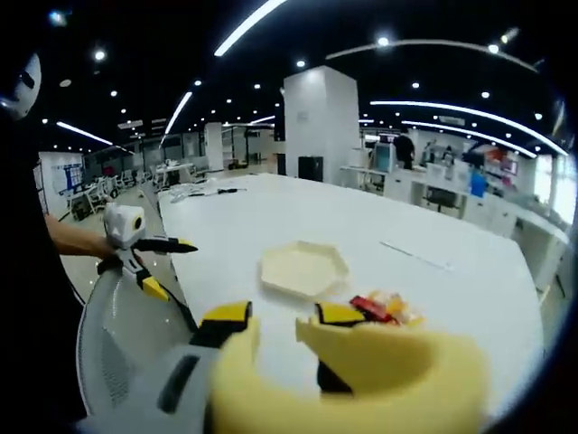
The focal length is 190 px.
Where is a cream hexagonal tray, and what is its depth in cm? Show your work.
Location: (303, 268)
Opposite edges: (261, 262), (346, 275)
Apparent size = sqrt((346 - 261)^2 + (275 - 262)^2) = 86 px
Actual size: about 20.7 cm
Depth = focal length * actual size / apparent size = 190 * 20.7 / 86 = 45.7 cm
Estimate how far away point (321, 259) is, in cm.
49.4
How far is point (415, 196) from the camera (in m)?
2.253
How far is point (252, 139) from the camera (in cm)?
542.6
